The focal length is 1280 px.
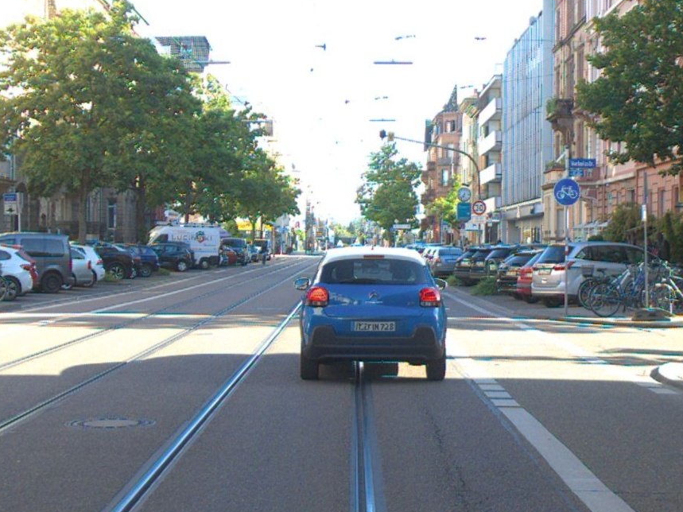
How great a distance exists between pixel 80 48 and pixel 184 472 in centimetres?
3929

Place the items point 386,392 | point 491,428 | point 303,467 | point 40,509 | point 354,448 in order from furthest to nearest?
point 386,392 > point 491,428 > point 354,448 > point 303,467 > point 40,509

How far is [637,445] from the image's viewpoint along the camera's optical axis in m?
10.0

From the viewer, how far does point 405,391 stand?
1372cm

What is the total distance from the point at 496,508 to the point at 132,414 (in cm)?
503

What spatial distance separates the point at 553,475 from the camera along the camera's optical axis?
28.2 feet

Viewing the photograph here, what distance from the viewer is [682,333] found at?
22.4 meters

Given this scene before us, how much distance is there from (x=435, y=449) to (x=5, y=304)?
906 inches

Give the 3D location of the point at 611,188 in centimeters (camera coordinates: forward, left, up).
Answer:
(6351, -1347, 324)

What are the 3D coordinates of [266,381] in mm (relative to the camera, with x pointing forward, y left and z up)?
(14608, 841, -1356)

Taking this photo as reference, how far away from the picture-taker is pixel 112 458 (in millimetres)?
9377

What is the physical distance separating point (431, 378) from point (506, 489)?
6.79m

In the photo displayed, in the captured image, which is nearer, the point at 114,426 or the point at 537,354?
the point at 114,426

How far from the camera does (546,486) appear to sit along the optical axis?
8222 millimetres

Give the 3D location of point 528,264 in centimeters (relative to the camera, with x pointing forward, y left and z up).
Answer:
(3574, -523, -22)

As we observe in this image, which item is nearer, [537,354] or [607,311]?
[537,354]

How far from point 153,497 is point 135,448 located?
1.75 meters

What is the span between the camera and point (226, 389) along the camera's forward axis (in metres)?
13.7

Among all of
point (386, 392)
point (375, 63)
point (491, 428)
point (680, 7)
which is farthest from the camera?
point (375, 63)

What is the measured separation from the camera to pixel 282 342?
66.4ft

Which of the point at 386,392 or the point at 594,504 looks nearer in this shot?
the point at 594,504

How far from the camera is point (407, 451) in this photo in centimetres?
966

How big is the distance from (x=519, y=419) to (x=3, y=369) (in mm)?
7477
